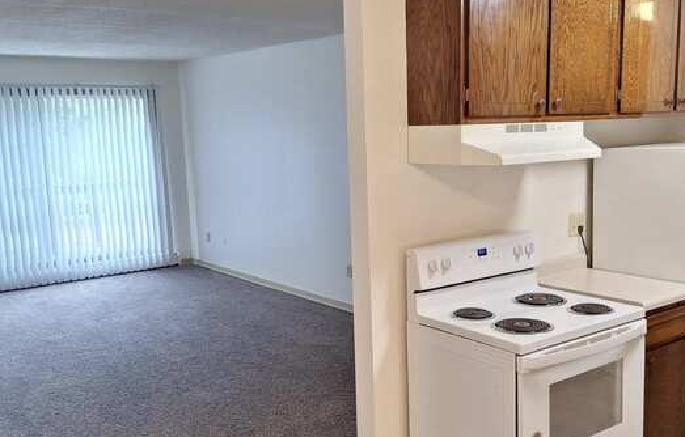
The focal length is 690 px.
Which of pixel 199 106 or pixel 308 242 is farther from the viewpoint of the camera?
pixel 199 106

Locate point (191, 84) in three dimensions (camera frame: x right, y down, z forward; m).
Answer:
(-1.70, -1.51, 7.87)

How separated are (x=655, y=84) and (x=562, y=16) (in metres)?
0.74

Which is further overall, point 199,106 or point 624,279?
point 199,106

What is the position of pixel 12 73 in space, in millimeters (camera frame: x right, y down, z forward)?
(-3281, -1438, 6992)

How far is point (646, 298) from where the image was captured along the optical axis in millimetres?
2778

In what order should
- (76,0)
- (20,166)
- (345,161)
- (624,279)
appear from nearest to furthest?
(624,279) < (76,0) < (345,161) < (20,166)

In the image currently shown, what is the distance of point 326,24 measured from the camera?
16.8 feet

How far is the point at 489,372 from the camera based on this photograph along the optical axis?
2.32 m

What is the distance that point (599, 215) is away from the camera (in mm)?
3358

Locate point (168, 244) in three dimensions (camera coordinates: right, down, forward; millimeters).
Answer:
(-2024, 299, 8063)

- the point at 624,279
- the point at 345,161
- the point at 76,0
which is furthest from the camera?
the point at 345,161

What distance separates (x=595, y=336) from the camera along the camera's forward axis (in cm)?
242

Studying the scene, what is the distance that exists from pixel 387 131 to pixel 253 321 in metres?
3.51

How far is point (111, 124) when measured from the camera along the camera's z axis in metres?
7.54

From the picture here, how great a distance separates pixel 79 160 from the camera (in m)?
7.37

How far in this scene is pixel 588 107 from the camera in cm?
283

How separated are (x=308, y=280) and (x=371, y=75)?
4040mm

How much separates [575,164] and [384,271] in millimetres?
1319

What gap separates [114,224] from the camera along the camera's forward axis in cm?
759

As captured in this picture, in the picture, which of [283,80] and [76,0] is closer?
[76,0]

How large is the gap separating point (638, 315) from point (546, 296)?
14.5 inches

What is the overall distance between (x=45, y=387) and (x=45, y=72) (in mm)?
3935
